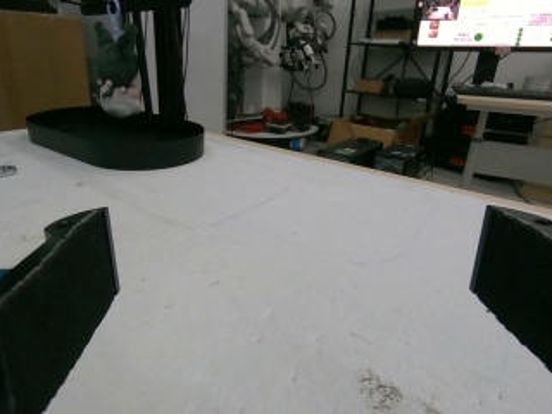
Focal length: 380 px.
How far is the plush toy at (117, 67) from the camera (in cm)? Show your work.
Actual size ≈ 10.4 cm
Opposite edges: (117, 38), (119, 115)
Size in pixels = √((119 - 117)² + (115 - 38)²) = 77 px
Depth = focal length · actual size / size in pixels = 380 · 10.4 / 77 = 51.3 cm
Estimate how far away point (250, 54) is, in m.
2.77
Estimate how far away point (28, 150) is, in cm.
48.6
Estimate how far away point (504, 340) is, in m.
0.19
